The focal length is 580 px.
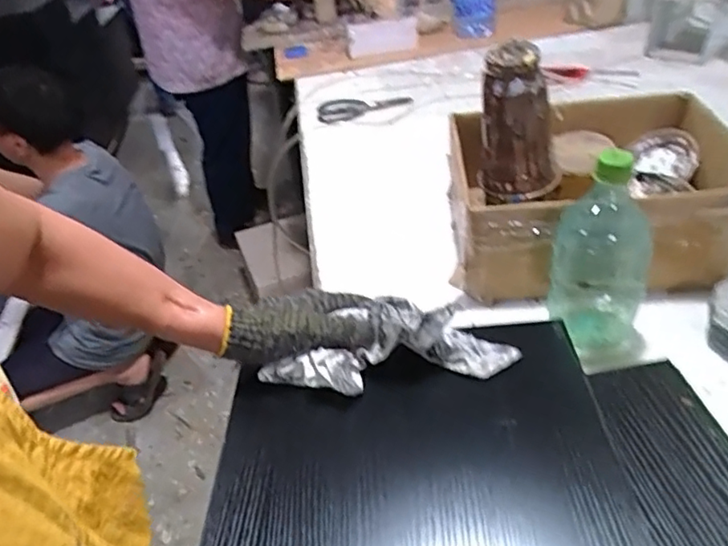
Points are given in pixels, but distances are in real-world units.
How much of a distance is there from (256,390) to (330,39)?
4.749 feet

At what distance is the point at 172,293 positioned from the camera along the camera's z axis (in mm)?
505

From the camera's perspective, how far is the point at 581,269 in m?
0.56

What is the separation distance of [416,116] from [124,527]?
36.47 inches

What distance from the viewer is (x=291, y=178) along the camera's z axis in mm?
2762

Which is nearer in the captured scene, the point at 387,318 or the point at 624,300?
the point at 387,318

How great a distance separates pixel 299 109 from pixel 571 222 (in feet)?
2.74

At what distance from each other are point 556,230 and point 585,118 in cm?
32.6

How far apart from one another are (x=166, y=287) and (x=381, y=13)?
127.7 centimetres

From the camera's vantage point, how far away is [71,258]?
1.477 ft

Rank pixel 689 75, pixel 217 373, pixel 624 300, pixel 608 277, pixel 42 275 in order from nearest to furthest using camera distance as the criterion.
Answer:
pixel 42 275 < pixel 608 277 < pixel 624 300 < pixel 689 75 < pixel 217 373

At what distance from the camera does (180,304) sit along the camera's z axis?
504mm

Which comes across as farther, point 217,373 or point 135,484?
point 217,373

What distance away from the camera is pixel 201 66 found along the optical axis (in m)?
2.12

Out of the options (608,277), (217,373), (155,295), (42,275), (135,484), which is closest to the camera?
(135,484)

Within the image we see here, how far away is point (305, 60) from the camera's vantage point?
5.375 ft

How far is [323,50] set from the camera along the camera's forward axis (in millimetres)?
1664

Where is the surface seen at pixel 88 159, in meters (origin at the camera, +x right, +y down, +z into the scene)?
(-0.713, -0.294, 1.503)

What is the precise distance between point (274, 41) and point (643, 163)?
1.23 m

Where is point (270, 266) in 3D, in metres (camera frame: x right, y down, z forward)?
(-0.335, -0.024, 2.089)

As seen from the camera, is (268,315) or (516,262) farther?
(516,262)

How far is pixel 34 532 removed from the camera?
0.696 feet

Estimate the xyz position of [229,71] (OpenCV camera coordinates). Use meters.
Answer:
(-0.485, -0.723, 2.087)
